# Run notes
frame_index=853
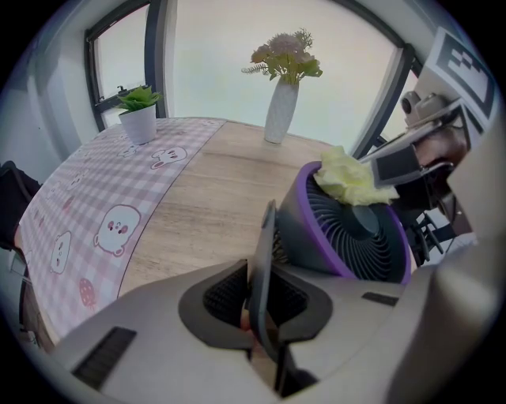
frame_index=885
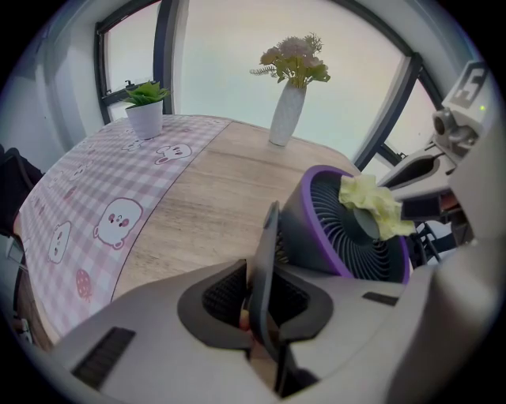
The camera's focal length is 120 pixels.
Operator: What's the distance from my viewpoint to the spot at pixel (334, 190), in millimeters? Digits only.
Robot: 134
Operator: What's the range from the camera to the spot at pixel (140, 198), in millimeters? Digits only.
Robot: 142
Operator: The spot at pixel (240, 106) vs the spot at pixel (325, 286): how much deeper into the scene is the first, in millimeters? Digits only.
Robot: 666
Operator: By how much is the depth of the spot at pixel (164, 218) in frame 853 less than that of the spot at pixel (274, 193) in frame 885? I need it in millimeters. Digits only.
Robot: 69
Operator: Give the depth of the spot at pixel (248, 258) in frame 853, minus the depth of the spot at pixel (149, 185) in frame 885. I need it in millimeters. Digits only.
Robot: -32
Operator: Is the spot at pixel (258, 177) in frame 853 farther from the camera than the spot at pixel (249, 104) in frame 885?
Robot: no
